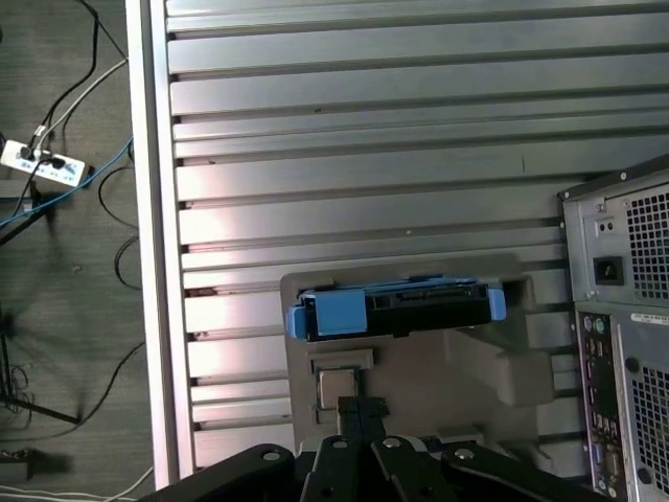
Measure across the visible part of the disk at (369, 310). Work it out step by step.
Real size ≈ 11.4 cm
Edge pixels: (287, 319), (504, 297)
Apparent size = √((504 − 287)² + (319 − 297)²) = 218 px
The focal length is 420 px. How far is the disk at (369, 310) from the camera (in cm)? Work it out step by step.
Depth = focal length × real size / apparent size = 420 × 11.4 / 218 = 22.0 cm
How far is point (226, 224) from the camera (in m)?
0.38
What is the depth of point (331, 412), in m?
0.36
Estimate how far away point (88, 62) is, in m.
1.24
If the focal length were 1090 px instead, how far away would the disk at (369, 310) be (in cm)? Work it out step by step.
Depth = focal length × real size / apparent size = 1090 × 11.4 / 218 = 57.0 cm
